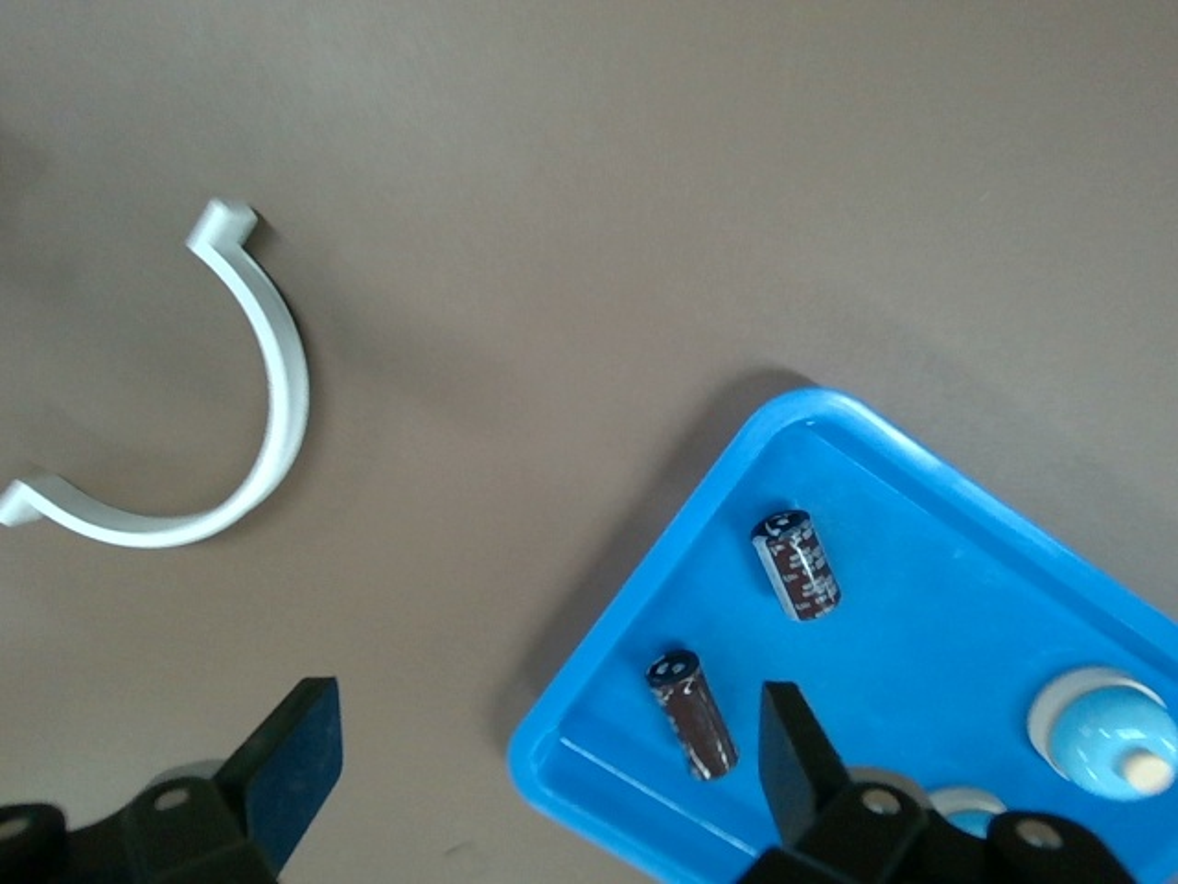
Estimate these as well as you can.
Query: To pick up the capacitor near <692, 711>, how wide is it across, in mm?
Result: Looks like 25 mm.
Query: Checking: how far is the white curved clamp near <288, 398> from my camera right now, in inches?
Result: Estimated at 12.9 in.
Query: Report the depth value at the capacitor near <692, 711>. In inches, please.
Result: 14.1 in or so.
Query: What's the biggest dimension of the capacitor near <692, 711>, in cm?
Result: Best guess, 6.8 cm.
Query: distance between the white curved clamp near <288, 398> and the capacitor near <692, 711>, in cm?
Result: About 24.8 cm.
